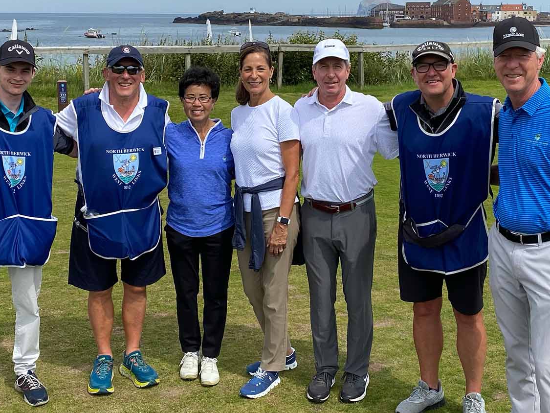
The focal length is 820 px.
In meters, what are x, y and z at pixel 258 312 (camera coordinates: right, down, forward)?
(-0.10, 0.64, 4.96)

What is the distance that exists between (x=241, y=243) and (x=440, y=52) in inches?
60.6

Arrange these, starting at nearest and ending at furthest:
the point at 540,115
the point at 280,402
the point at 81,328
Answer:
the point at 540,115
the point at 280,402
the point at 81,328

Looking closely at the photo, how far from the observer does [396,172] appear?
36.3ft

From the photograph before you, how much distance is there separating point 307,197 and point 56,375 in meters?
1.86

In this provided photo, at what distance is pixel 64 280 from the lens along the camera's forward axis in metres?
6.77

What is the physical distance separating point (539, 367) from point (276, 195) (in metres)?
1.72

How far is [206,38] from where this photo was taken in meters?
20.9

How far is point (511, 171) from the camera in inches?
143

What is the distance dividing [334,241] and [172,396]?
4.15 feet

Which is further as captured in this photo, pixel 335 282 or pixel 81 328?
pixel 81 328

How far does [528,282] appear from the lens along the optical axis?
3593 mm

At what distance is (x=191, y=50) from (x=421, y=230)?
1250cm

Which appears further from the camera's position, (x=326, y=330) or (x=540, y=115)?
(x=326, y=330)

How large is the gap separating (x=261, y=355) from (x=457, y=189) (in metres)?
1.72

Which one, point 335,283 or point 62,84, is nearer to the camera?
point 335,283

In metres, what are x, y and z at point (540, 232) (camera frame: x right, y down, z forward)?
(1.14, 0.11, 3.54)

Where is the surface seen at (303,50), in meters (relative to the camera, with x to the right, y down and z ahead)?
(0.60, -3.30, 17.38)

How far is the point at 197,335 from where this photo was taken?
5054 millimetres

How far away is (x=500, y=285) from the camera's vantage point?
12.3ft

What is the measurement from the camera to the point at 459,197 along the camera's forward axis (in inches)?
160

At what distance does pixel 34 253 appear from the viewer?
14.7 ft

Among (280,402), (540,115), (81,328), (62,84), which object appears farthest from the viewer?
(62,84)
